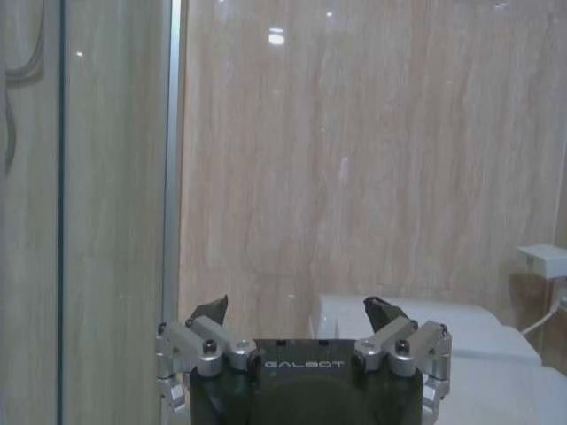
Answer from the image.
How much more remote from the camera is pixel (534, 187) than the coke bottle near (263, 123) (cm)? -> not in the image
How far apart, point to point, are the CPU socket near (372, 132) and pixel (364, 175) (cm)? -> not visible
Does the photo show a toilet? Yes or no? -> yes
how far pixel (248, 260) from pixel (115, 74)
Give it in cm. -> 47.8 centimetres
